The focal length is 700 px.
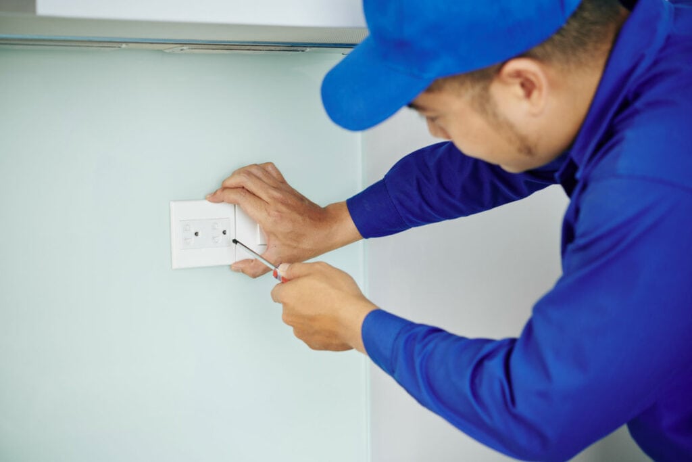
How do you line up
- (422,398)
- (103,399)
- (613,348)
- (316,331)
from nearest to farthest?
(613,348), (422,398), (316,331), (103,399)

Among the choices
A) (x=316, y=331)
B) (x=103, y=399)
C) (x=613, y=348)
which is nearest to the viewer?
(x=613, y=348)

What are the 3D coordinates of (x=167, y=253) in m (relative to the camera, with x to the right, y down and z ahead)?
(-0.25, 0.03, 0.99)

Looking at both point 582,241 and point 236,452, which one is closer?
point 582,241

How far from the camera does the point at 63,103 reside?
35.5 inches

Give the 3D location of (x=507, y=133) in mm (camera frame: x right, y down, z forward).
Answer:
(154, -93, 665)

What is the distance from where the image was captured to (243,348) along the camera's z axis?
106 cm

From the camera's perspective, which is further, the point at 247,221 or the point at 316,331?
the point at 247,221

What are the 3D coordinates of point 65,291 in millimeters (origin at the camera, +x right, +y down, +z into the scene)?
(-375, 81, 934)

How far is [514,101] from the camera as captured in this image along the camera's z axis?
64cm

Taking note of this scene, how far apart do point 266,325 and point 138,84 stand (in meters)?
0.40

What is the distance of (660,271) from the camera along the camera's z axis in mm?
566

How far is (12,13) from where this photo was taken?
0.62 m

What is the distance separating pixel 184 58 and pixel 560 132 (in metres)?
0.53

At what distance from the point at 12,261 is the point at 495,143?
0.63 m

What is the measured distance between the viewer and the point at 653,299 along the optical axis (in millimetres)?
568

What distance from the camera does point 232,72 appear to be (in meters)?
0.99

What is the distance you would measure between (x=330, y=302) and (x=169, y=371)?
13.8 inches

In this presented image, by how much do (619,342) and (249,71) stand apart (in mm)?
650

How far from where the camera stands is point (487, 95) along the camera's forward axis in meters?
0.64

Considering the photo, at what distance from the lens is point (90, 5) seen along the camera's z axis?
64 cm

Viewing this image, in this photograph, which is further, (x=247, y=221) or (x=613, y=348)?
(x=247, y=221)

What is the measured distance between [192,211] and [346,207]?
22cm
